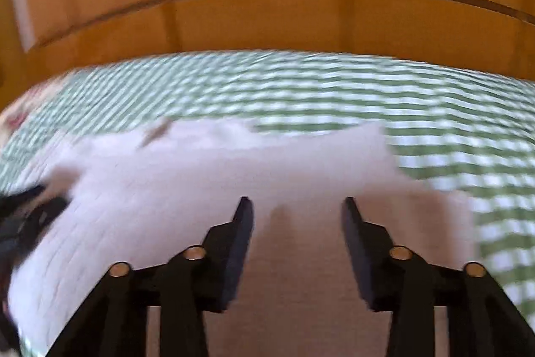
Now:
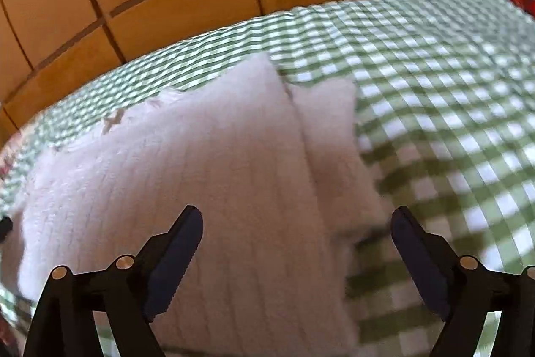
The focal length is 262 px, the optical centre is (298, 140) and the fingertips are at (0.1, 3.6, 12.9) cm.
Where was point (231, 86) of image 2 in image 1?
[332, 153]
